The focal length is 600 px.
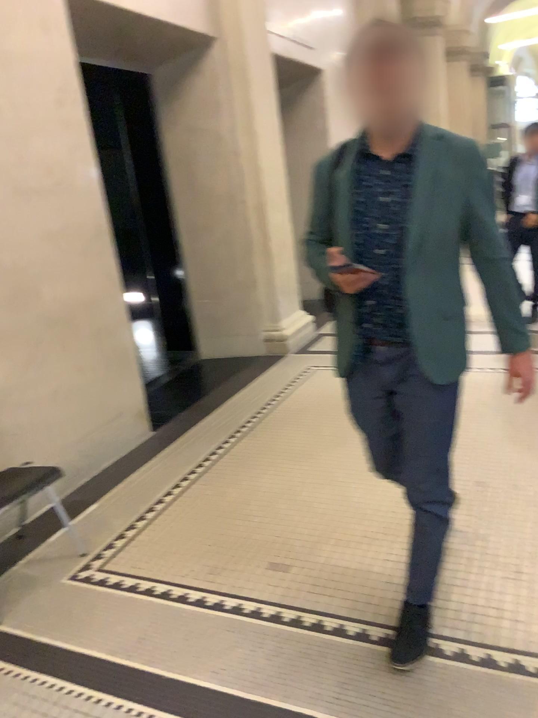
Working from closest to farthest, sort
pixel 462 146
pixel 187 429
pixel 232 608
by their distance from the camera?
pixel 462 146, pixel 232 608, pixel 187 429

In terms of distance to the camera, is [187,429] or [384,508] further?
[187,429]

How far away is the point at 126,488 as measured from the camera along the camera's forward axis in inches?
129

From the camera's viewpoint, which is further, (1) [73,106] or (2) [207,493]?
(1) [73,106]

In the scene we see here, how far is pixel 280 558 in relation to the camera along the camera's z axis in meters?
2.48

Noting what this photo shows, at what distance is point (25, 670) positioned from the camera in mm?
2070

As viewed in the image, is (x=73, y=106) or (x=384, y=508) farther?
(x=73, y=106)

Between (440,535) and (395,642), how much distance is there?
374 mm

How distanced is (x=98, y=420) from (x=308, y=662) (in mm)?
2111

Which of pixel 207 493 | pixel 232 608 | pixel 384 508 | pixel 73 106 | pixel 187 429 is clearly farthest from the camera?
pixel 187 429

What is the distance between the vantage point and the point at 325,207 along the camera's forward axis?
191cm

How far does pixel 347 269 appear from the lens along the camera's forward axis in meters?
1.77

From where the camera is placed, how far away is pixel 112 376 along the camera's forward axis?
12.2 feet

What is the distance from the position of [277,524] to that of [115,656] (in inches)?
36.3

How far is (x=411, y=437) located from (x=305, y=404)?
233 cm

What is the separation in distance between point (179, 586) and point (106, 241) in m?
2.15

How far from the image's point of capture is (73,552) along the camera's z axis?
2736 mm

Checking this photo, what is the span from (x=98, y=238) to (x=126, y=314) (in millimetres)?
575

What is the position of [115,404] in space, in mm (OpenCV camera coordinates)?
(-970, 294, 3725)

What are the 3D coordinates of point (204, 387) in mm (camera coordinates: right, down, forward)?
(-530, 244, 4820)

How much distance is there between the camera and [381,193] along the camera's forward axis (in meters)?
1.76

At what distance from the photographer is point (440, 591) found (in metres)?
2.15

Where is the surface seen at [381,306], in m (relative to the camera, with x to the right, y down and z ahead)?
(0.34, -0.16, 1.84)
